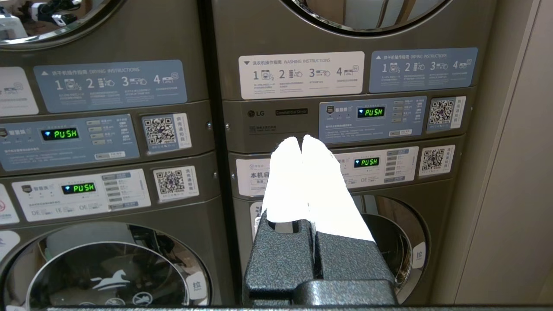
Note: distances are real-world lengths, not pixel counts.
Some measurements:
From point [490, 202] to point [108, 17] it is 1136 mm.
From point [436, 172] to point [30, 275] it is 1138 mm.
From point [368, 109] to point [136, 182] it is 593 mm.
